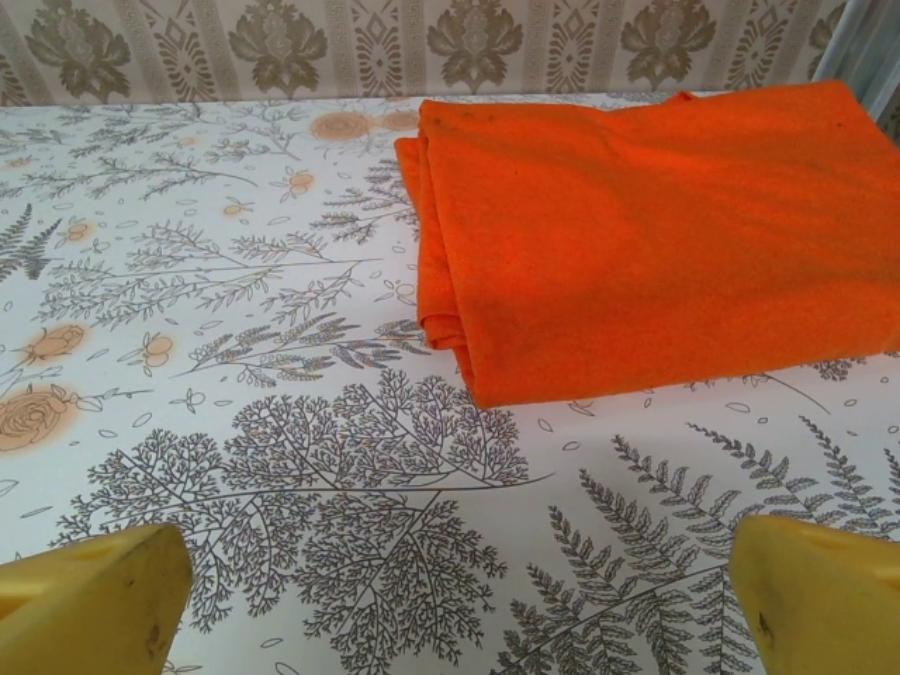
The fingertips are 8 centimetres off the table.
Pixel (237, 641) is 0 centimetres above the table.
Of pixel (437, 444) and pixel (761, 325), pixel (437, 444) is lower.
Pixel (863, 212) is 2 centimetres above the table.
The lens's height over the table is 17 centimetres.
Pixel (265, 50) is 2 centimetres above the table.
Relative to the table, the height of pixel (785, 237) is 2 centimetres.
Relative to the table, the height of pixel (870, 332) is 2 centimetres.
